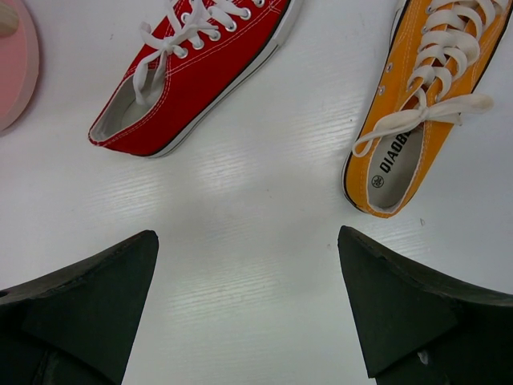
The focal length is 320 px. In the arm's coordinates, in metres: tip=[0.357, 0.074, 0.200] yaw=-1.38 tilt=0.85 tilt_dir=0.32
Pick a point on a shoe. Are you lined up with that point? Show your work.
Shoe: at (209, 44)
Where the gripper would land if lowered vertically: (279, 208)
Gap right in the picture ≈ -0.050 m
Gap up in the picture ≈ 0.140 m
Picture right, in the arm's axes = (cos(yaw), sin(yaw)) = (cos(-1.38), sin(-1.38)) = (0.190, -0.982)
Picture up, in the arm's axes = (-sin(yaw), cos(yaw)) = (0.982, 0.190)
Move = gap right × picture right + gap up × picture up = -0.050 × (0.190, -0.982) + 0.140 × (0.982, 0.190) = (0.128, 0.076) m
Goal = tip + move = (0.357, 0.074) + (0.128, 0.076) = (0.485, 0.150) m
Length of the move = √(0.128² + 0.076²) = 0.149 m
Lined up (within 0.02 m)? 0.149 ≥ 0.02, so no
